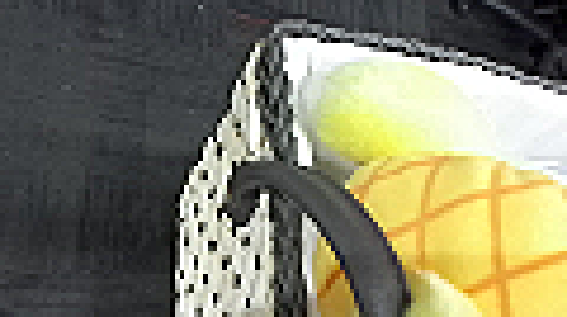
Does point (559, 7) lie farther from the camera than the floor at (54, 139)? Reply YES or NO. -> YES
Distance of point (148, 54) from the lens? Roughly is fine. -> Approx. 88 cm
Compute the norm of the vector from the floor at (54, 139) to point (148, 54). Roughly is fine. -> Approx. 24 cm
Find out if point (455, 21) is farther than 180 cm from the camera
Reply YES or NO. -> NO
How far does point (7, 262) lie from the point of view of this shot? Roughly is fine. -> Approx. 67 cm
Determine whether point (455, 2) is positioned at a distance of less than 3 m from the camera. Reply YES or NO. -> YES
